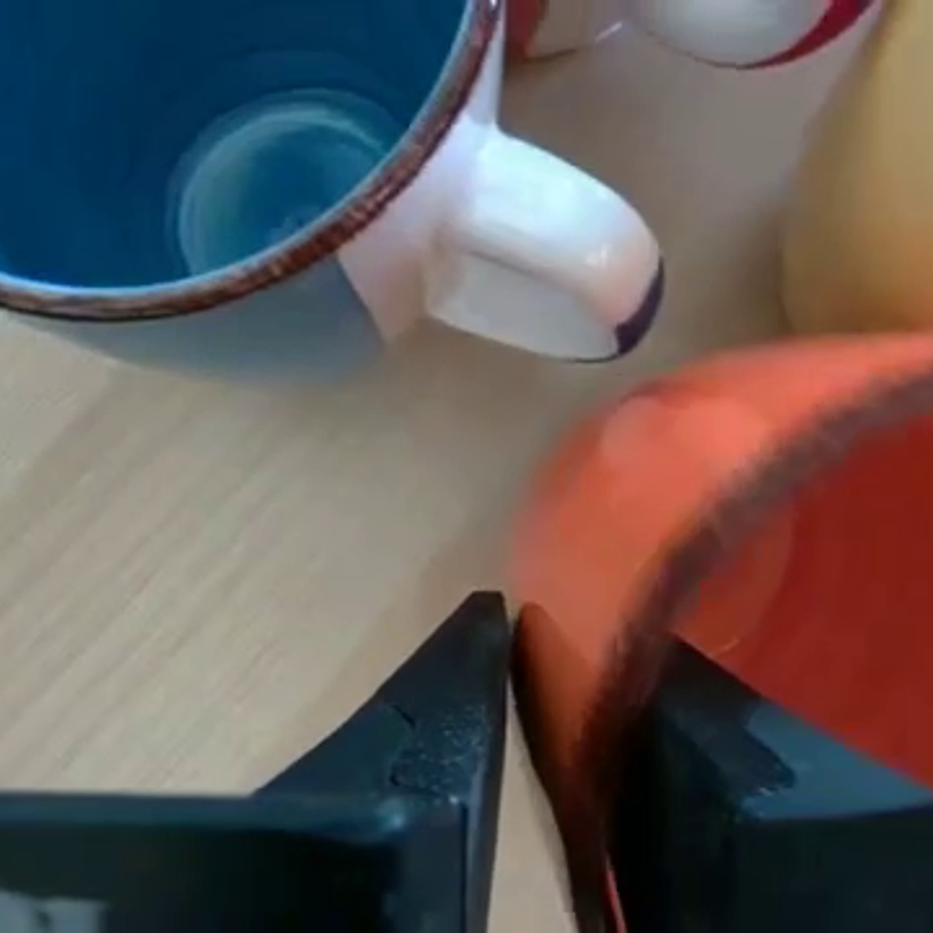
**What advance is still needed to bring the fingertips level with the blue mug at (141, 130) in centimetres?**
8.0

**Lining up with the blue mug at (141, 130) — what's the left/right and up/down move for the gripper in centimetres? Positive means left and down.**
(+7.3, -6.3)

